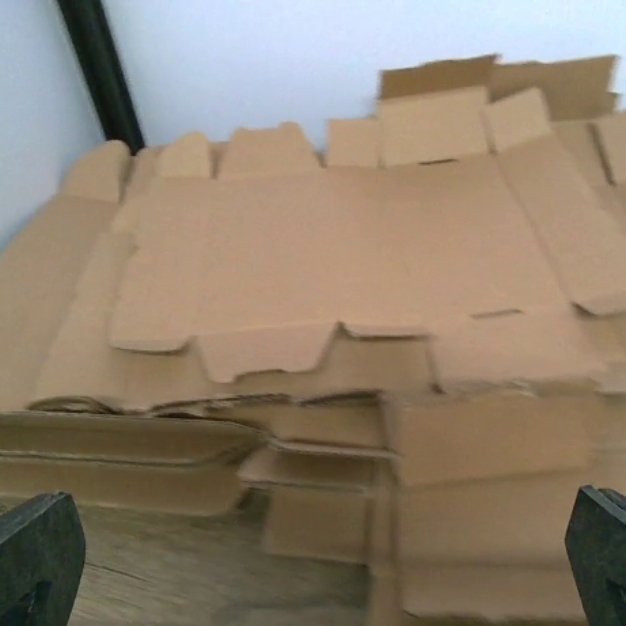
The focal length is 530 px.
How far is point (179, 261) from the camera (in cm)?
36.4
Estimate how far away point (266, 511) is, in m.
0.26
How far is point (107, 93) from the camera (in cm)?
50.3
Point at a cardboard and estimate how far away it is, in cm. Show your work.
Pixel: (203, 492)
Edges: (87, 504), (88, 462)
Apparent span = sqrt((88 - 87)^2 + (504 - 462)^2) = 42 px
Physical span ≈ 1.9 cm
Distance = focal length * physical span / apparent span = 530 * 1.9 / 42 = 24.0 cm
